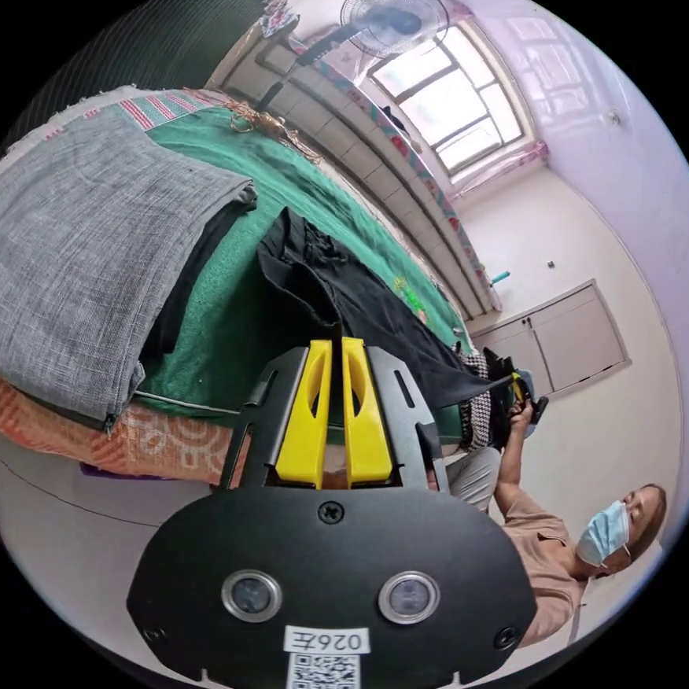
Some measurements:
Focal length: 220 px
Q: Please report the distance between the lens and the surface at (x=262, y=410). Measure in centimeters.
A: Approximately 7.9 cm
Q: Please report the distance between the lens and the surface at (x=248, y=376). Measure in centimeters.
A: Approximately 24.2 cm
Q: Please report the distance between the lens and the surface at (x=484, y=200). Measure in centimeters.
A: Approximately 300.1 cm
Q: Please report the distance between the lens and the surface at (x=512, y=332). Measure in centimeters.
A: Approximately 236.8 cm
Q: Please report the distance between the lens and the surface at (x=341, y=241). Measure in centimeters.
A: Approximately 53.7 cm
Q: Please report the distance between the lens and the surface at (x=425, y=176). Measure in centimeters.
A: Approximately 124.9 cm
